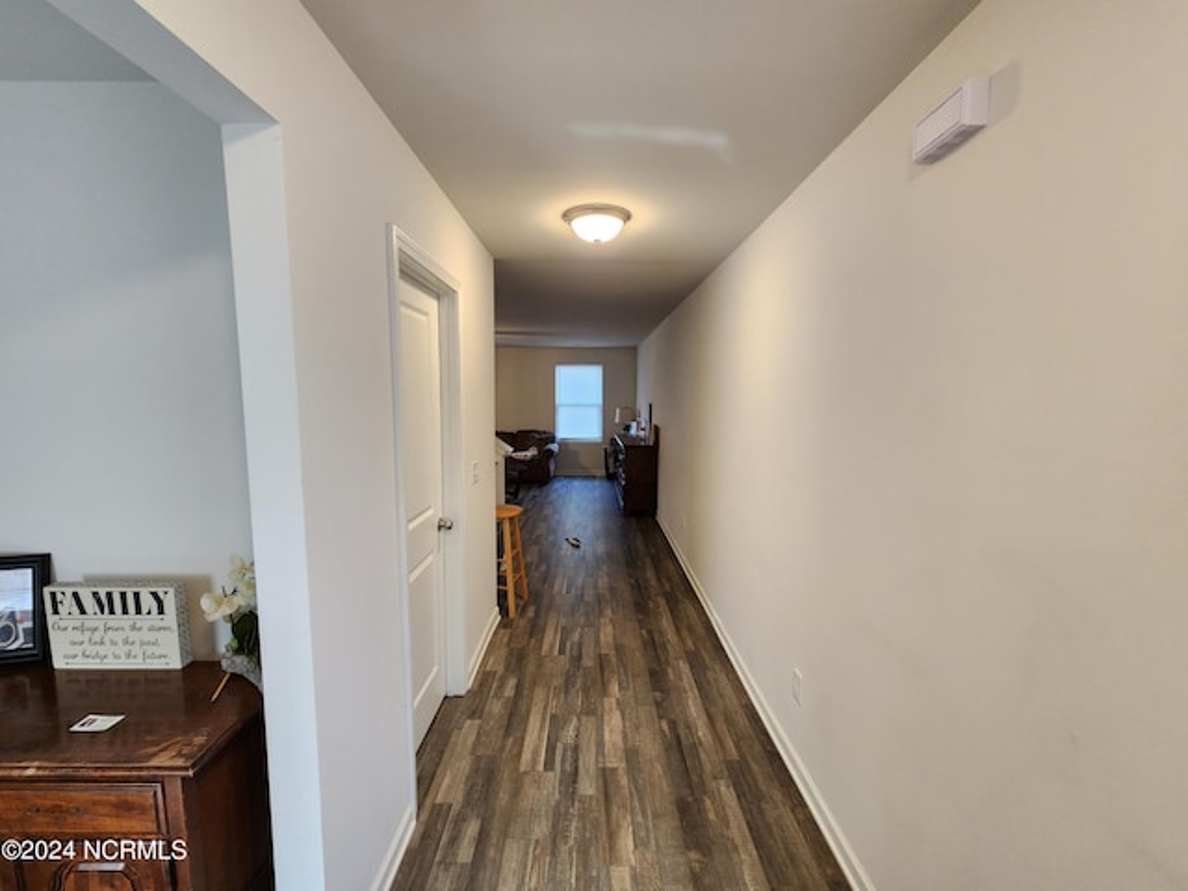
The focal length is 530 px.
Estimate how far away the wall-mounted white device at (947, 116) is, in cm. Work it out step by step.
Endpoints: (911, 160), (990, 90)
Physical size ≈ 23.1 cm
Apparent size = √((990 - 911)² + (160 - 90)²) = 106 px
Distance = focal length · physical size / apparent size = 530 · 23.1 / 106 = 115.5 cm
